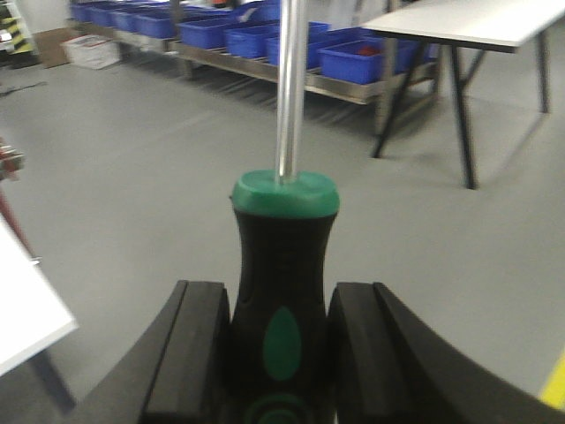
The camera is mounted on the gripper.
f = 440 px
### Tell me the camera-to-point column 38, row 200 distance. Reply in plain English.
I'd say 8 feet.

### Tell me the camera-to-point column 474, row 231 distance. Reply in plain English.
I'd say 6 feet.

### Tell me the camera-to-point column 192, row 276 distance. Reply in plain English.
I'd say 6 feet.

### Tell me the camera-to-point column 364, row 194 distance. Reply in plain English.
I'd say 7 feet.

